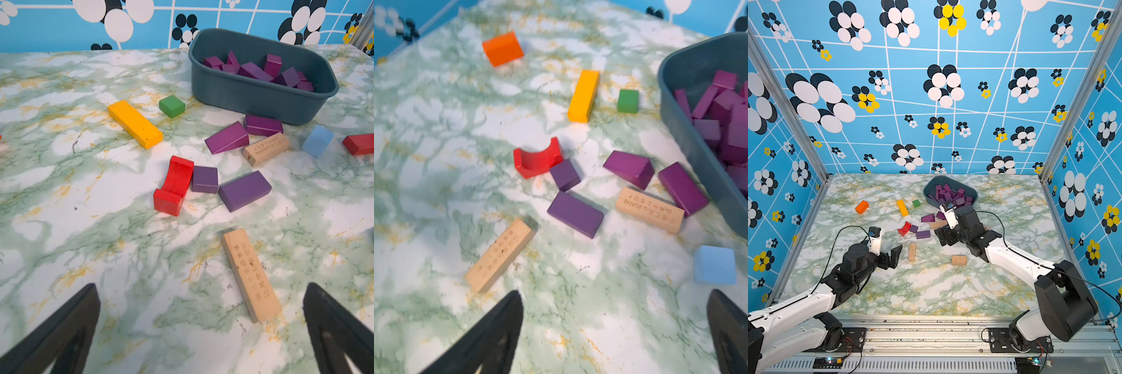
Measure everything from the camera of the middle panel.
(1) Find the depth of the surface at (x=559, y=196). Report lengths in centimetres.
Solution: 25.4cm.
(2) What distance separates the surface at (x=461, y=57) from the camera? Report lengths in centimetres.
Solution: 44.6cm.
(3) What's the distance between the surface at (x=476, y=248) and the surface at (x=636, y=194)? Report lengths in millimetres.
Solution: 196mm.
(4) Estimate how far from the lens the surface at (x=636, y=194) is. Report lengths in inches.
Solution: 9.0in.
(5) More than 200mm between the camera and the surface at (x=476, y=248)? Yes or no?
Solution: Yes.
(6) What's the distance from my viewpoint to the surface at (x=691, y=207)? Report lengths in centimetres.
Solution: 20.6cm.
